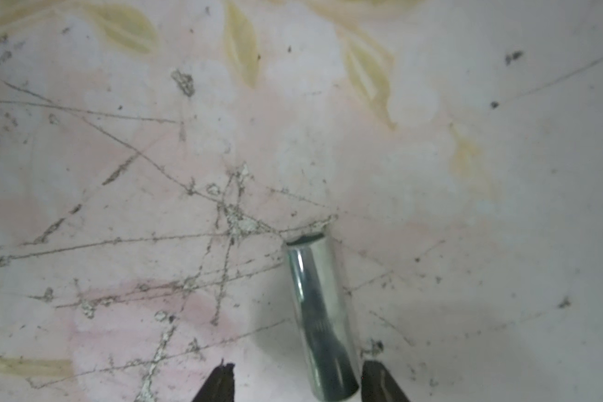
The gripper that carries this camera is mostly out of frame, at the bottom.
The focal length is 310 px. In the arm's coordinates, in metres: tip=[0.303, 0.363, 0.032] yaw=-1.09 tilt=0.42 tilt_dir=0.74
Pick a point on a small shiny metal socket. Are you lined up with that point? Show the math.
Small shiny metal socket: pixel (318, 316)
Going straight down, the gripper lands at: (299, 362)
Error right in the picture ≈ 0.007 m
Error up in the picture ≈ 0.017 m
Picture right, in the arm's axes = (cos(yaw), sin(yaw)) = (cos(-1.09), sin(-1.09)) = (0.462, -0.887)
Picture up, in the arm's axes = (-sin(yaw), cos(yaw)) = (0.887, 0.462)
Move = error right × picture right + error up × picture up = 0.007 × (0.462, -0.887) + 0.017 × (0.887, 0.462) = (0.018, 0.002) m
New position = tip + move = (0.303, 0.363) + (0.018, 0.002) = (0.321, 0.365) m
Length of the move = √(0.018² + 0.002²) = 0.018 m
Lined up (within 0.02 m)? 0.018 < 0.02, so yes
